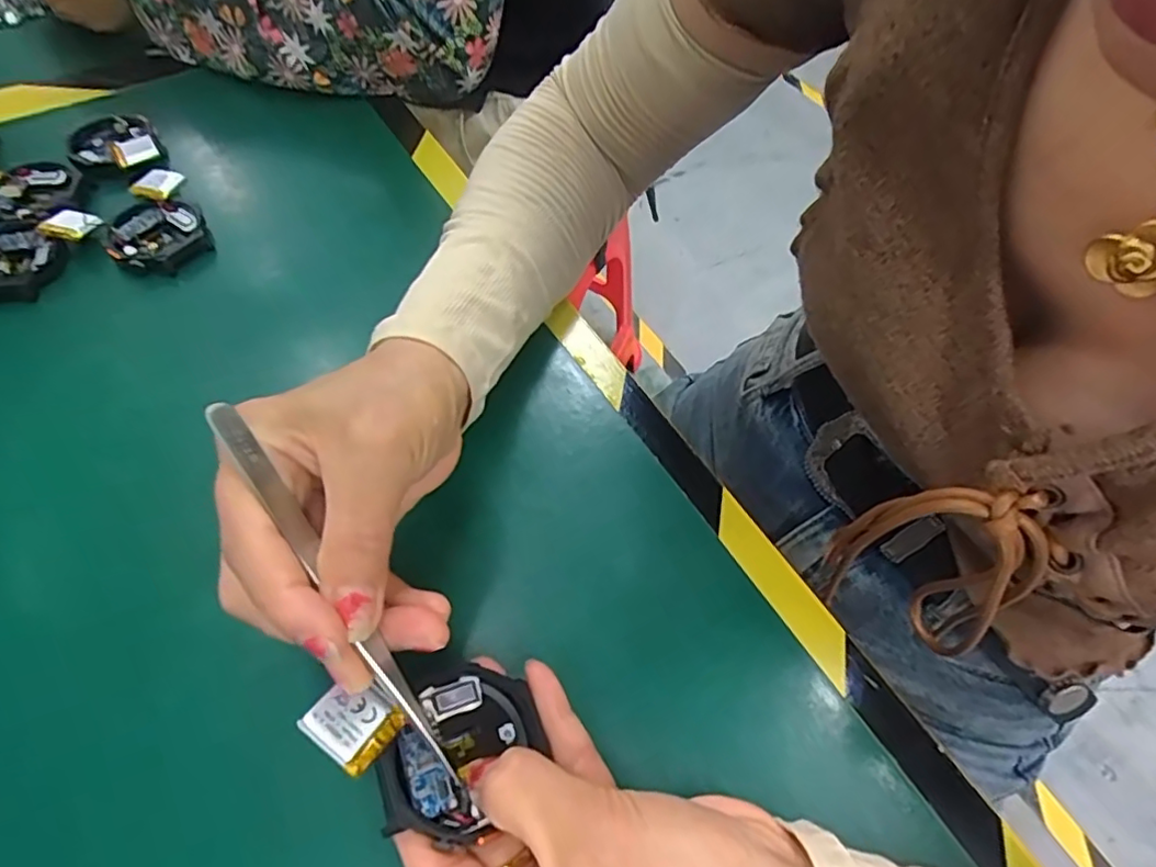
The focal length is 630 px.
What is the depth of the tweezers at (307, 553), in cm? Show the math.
Edge pixels: (212, 403), (462, 783)
Real size across the view ~ 13.4 cm
Apparent size = sqrt((462 - 212)**2 + (783 - 403)**2) = 455 px
Depth = focal length * real size / apparent size = 630 * 13.4 / 455 = 18.6 cm
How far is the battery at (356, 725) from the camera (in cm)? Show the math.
Edge pixels: (382, 691), (325, 753)
Real size across the view ~ 2.4 cm
Apparent size = sqrt((382 - 325)**2 + (753 - 691)**2) = 84 px
Depth = focal length * real size / apparent size = 630 * 2.4 / 84 = 18.0 cm
